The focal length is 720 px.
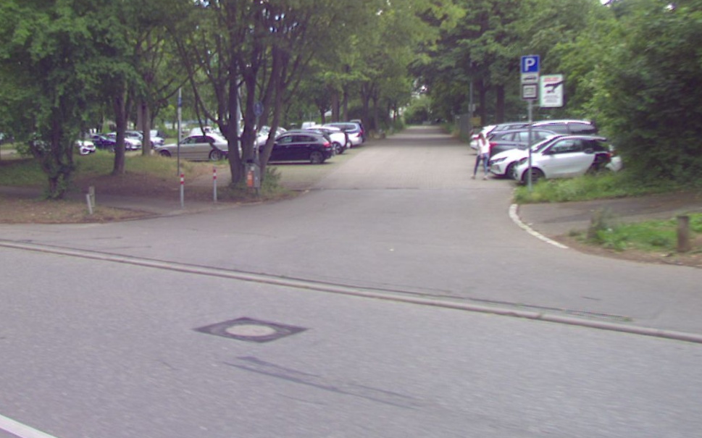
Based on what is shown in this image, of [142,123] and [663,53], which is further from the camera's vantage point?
[142,123]

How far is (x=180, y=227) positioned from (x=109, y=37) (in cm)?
517

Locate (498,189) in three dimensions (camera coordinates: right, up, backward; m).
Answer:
(4.26, 0.91, -23.03)

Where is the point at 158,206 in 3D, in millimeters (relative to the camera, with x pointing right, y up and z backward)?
(-5255, 289, -19266)

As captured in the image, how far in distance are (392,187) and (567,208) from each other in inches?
302

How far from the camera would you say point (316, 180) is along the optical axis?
26.8 metres

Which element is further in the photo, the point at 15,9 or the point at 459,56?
the point at 459,56

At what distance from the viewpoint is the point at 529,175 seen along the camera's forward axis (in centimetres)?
2329

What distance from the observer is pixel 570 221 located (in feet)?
49.3

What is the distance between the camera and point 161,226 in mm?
15632

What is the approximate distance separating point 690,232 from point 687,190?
7.05 m

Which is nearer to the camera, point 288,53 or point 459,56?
point 288,53

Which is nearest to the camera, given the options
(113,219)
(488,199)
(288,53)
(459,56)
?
(113,219)

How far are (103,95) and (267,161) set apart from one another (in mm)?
5443

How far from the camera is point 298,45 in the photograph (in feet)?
63.1

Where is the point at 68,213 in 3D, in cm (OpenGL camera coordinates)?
(-700, 6, -1716)

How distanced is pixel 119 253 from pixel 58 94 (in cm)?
709

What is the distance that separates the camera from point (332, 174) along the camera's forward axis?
29097mm

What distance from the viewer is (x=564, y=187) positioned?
748 inches

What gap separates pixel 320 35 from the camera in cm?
2052

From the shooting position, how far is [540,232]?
13928 millimetres

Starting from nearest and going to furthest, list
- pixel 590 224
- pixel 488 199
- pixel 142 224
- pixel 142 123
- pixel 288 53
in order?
pixel 590 224 < pixel 142 224 < pixel 488 199 < pixel 288 53 < pixel 142 123

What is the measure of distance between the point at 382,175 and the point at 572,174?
33.2ft
